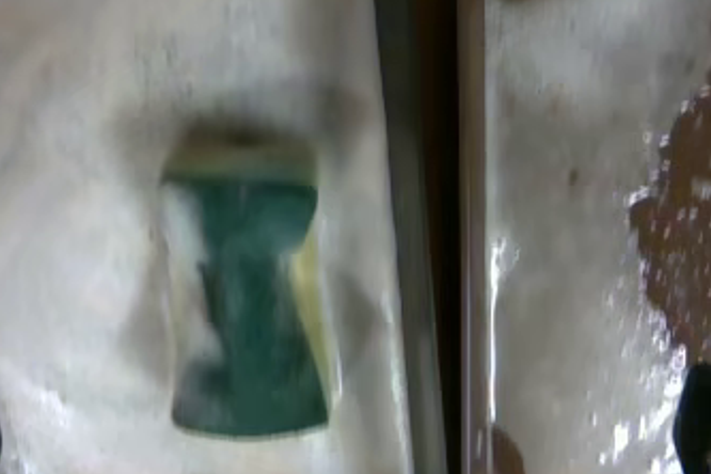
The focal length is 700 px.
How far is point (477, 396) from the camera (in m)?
0.258
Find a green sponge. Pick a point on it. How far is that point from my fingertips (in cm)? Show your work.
Where the fingertips would meet: at (333, 407), depth ≈ 9.5 cm
Green sponge: at (238, 184), depth ≈ 21.1 cm
Forward = object depth - fingertip depth = 21.1 - 9.5 = 11.6 cm
Right of the fingertips ≈ -3.0 cm
Down from the fingertips ≈ -2.7 cm
Total distance = √(forward² + right² + down²) = √(11.6² + (-3.0)² + (-2.7)²) = 12.3 cm
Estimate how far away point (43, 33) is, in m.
0.232
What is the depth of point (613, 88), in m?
0.237
